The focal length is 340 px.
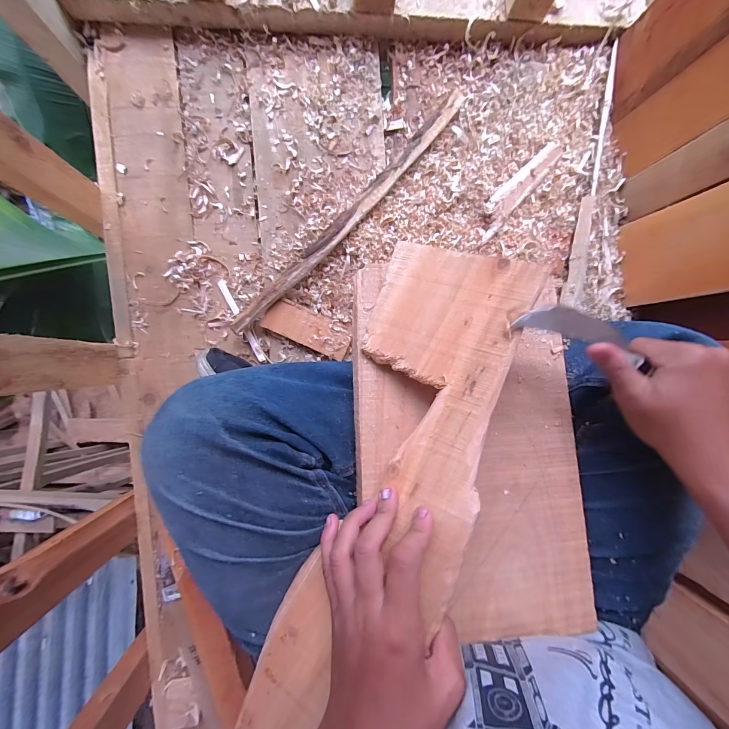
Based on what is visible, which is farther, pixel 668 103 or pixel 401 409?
pixel 668 103

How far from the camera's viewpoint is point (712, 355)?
0.24 metres

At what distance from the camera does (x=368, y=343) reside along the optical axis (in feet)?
0.94

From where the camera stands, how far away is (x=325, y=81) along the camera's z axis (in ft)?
1.48

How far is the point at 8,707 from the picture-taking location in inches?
45.82

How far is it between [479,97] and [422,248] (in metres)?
0.36

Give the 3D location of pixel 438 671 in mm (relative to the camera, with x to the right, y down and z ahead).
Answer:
(46, 193, 213)

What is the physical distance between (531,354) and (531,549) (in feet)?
0.56

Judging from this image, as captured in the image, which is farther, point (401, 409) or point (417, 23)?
point (417, 23)

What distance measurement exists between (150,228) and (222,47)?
0.25 metres

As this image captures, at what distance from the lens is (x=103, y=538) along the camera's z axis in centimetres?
39.4

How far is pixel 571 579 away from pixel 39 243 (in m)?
1.06

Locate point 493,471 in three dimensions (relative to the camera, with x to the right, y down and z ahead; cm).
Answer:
(11.3, 9.4, 29.7)

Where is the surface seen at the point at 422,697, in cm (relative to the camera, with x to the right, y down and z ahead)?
(3.4, 19.7, 20.0)

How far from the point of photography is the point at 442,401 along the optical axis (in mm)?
256

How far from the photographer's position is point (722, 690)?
40.7cm

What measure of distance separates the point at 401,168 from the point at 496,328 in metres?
0.32

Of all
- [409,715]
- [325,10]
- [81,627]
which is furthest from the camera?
[81,627]

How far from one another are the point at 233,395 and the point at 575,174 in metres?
0.55

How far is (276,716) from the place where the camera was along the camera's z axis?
0.27m

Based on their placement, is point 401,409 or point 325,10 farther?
point 325,10

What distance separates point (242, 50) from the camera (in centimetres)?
43.4

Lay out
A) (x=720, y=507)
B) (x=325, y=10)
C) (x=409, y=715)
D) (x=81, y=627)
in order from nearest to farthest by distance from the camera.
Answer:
(x=409, y=715) < (x=720, y=507) < (x=325, y=10) < (x=81, y=627)
